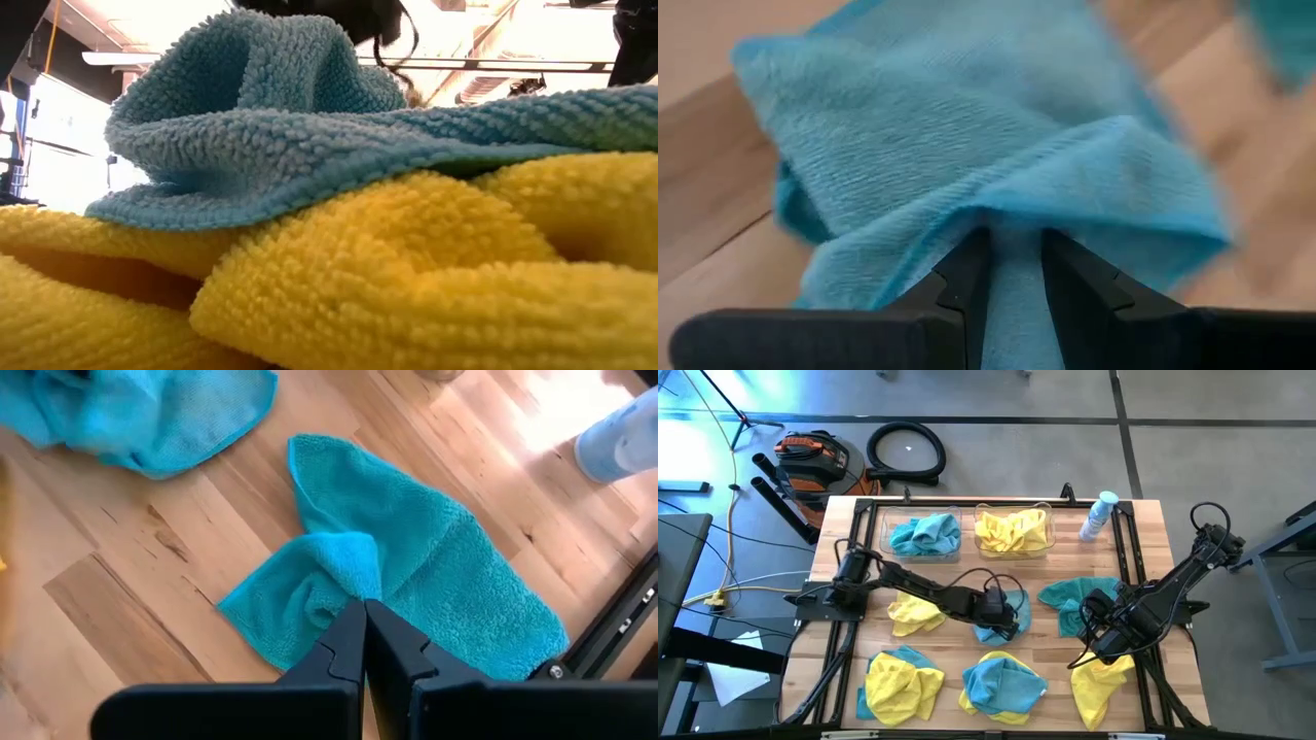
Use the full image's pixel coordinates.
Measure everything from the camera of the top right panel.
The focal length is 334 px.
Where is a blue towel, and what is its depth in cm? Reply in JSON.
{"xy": [997, 176], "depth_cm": 10.1}
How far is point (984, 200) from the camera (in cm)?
9.4
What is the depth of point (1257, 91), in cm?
17.3
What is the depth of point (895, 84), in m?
0.10
